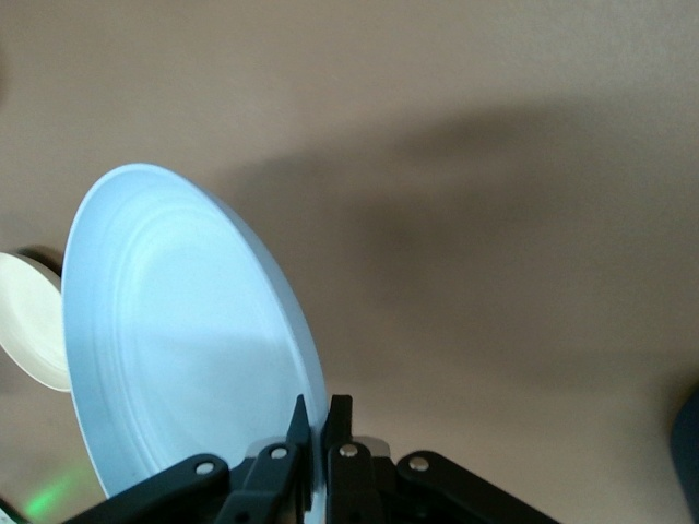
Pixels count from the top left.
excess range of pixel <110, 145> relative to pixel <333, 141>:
3.7 inches.
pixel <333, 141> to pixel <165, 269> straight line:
6.3 inches.
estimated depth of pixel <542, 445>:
13.2 inches.
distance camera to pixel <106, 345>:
9.4 inches.
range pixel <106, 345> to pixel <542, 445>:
12.7 inches.
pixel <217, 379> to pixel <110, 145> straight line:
12.2 inches.
